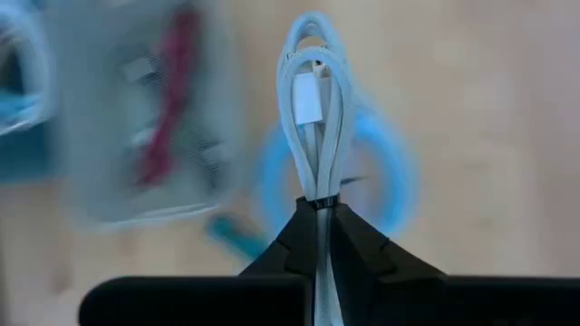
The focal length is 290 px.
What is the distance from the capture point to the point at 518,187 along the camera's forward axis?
246 millimetres

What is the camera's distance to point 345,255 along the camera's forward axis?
7.6 centimetres

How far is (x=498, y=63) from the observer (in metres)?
0.25

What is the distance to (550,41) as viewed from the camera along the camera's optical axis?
0.803 ft

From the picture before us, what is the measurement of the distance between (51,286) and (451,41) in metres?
0.47

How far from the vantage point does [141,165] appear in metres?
0.29

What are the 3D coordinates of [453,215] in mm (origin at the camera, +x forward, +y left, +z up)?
(254, -141, -44)

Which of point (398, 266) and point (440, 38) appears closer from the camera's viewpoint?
point (398, 266)

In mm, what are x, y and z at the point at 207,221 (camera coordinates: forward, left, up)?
(290, 84, -55)

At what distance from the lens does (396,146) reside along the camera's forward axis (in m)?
0.26

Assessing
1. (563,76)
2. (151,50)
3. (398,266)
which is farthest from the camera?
(151,50)

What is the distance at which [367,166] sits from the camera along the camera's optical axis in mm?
266

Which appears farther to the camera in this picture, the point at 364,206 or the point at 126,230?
the point at 126,230

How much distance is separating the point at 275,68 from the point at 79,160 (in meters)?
0.20

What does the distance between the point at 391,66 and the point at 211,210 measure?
0.22 meters

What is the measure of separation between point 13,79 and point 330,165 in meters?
0.38

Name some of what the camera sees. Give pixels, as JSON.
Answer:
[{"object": "white plug", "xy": [308, 96]}]

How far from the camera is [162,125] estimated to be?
0.931 feet
